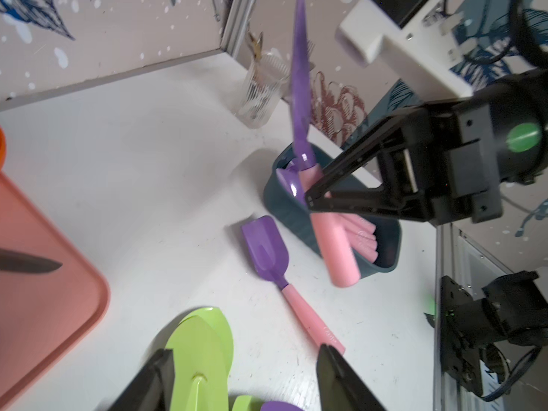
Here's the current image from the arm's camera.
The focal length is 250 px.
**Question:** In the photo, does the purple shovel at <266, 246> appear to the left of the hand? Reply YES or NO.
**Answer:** NO

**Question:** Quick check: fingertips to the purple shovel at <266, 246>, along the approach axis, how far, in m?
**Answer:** 0.244 metres

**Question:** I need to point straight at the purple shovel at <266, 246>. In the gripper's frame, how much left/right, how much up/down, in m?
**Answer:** right: 0.030 metres / down: 0.116 metres

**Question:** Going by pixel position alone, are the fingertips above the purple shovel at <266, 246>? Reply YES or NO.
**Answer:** NO

